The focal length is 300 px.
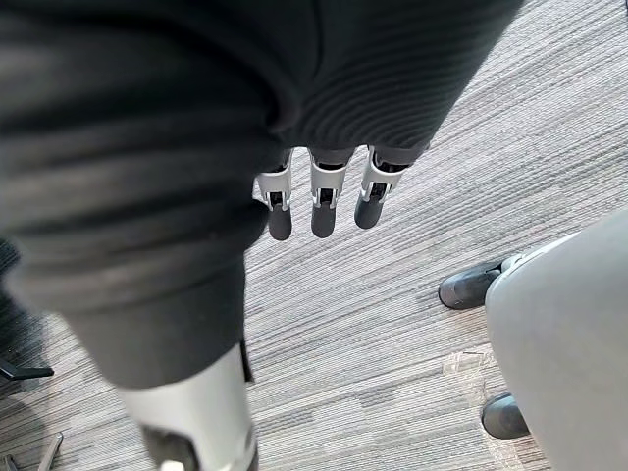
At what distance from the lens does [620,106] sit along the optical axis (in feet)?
1.53

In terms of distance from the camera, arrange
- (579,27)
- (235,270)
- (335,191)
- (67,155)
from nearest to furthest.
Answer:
1. (67,155)
2. (235,270)
3. (335,191)
4. (579,27)

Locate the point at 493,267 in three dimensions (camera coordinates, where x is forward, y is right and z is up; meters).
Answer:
(0.496, 0.312, -0.034)

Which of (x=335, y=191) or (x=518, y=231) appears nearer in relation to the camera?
(x=335, y=191)

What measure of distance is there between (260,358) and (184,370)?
0.68 meters

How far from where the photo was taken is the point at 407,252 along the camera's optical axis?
0.57m

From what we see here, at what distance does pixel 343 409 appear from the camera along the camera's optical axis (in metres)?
0.61

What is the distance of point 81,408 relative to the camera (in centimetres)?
93.7

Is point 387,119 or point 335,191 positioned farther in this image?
point 335,191

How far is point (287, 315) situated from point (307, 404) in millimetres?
193

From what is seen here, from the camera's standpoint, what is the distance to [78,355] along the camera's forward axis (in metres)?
0.95

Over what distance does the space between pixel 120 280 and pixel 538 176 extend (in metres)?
0.63

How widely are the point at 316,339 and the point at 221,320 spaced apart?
604 mm

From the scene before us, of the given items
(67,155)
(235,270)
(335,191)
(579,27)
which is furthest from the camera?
(579,27)

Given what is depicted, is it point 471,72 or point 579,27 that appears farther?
point 579,27

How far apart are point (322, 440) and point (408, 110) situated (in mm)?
706

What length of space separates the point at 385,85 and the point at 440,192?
0.55 meters

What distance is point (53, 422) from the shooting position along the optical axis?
3.288ft

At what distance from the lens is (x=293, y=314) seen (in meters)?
0.66

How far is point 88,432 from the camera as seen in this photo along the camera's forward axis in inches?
36.33

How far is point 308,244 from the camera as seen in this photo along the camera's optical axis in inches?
25.60

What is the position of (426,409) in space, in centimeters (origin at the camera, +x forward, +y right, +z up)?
(55.2, 22.4, -30.1)

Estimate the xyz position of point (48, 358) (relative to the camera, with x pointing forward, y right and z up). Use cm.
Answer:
(101.6, -88.2, -38.3)
